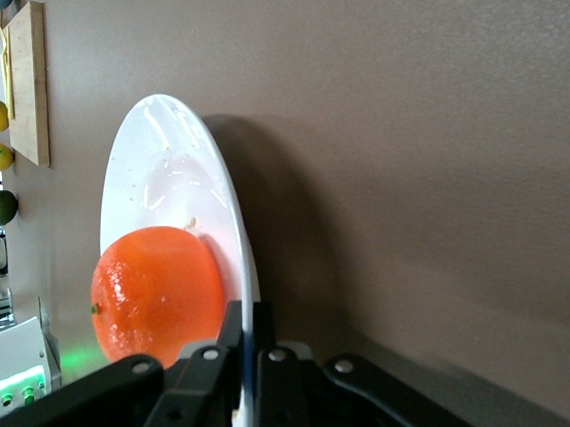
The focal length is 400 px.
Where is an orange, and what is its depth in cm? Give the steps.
Position in the image: (157, 297)
Opposite edges: (92, 296), (223, 296)
Size in the image = 223 - 92 = 131 px
Real size ~ 6.0 cm
Depth = focal length * real size / size in the image = 400 * 6.0 / 131 = 18.3 cm
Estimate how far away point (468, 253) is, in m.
0.124
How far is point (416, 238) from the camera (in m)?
0.138
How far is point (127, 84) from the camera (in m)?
0.335
